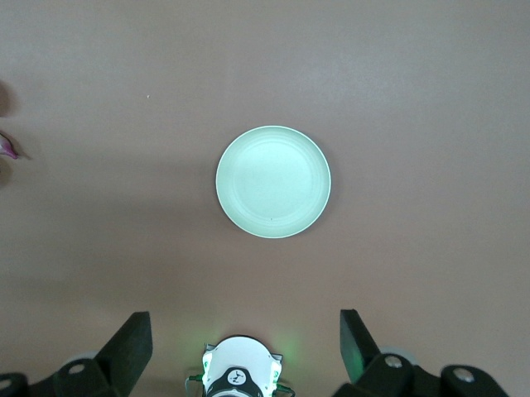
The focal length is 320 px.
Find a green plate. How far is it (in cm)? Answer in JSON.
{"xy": [273, 179], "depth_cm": 64.4}
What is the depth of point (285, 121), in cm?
61.7
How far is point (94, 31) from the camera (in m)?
0.60
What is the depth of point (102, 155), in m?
0.66
